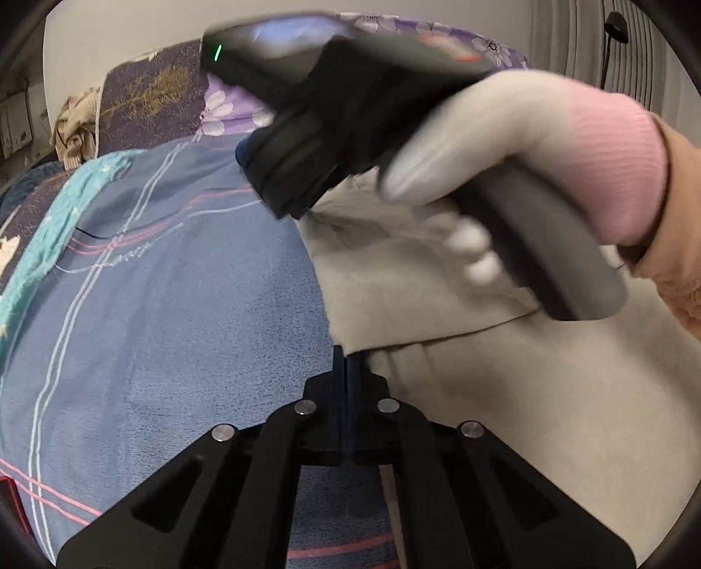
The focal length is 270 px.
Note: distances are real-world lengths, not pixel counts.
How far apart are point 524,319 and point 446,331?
55 millimetres

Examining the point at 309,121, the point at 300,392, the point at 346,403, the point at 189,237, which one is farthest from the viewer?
the point at 189,237

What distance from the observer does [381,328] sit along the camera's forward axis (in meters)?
0.131

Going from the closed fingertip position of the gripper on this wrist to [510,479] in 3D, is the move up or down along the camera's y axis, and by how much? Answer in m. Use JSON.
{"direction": "down", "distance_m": 0.020}

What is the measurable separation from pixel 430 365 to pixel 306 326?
6.9 cm

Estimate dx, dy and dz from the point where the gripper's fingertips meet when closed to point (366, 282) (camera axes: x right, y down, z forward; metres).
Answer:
(0.010, -0.036, 0.017)

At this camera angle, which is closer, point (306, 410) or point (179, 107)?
point (306, 410)

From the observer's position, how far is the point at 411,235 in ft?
0.538

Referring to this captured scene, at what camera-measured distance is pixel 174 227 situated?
0.242 m

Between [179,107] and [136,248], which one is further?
[179,107]

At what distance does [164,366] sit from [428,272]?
0.540 ft

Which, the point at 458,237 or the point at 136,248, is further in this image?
the point at 136,248

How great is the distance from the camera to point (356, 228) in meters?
0.179

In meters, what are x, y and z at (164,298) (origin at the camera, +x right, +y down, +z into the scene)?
(-0.137, 0.010, 0.167)

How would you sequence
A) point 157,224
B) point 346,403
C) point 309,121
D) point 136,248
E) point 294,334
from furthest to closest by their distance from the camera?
point 157,224 → point 136,248 → point 294,334 → point 346,403 → point 309,121

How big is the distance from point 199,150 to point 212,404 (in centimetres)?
55.3

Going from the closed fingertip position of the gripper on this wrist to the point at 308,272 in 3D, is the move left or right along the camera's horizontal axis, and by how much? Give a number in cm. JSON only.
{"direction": "left", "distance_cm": 2.6}

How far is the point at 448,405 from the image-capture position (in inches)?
4.28

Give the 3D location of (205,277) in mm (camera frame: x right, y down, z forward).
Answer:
(-104, -5, 177)

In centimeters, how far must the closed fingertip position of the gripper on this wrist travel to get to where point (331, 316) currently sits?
2.1

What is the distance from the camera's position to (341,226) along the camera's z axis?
7.14 inches

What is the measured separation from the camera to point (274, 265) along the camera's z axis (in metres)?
0.181

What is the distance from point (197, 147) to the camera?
18.54 inches

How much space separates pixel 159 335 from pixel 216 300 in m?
0.048

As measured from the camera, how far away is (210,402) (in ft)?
0.372

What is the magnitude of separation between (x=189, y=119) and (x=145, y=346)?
906 millimetres

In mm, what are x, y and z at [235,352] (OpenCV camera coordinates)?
(-61, 37, 134)
